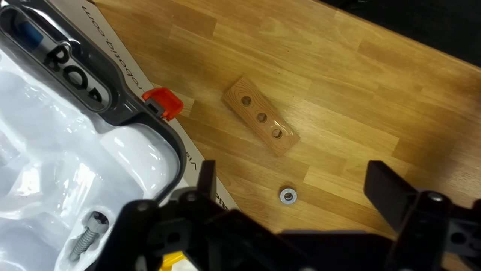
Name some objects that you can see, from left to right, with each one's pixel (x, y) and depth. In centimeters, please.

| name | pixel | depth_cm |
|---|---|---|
| wooden block with holes | [244, 97] | 37.1 |
| metal nut | [288, 196] | 40.0 |

